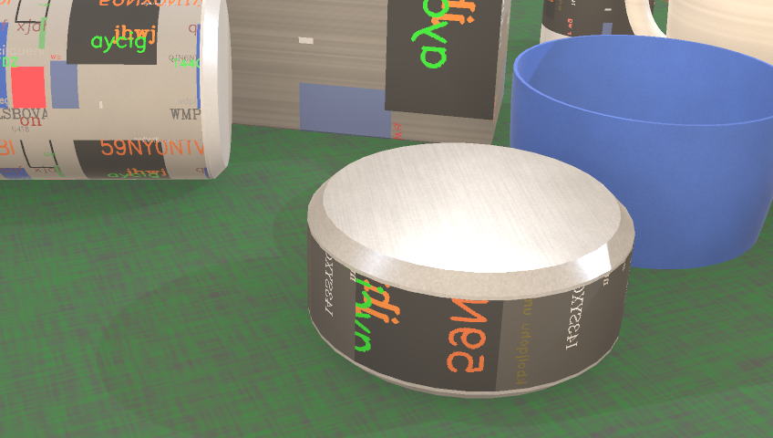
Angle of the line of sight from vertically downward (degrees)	63
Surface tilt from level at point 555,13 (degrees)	90
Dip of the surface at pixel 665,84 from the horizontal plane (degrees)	87
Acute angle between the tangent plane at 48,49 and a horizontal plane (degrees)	54
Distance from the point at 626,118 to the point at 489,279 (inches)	6.4
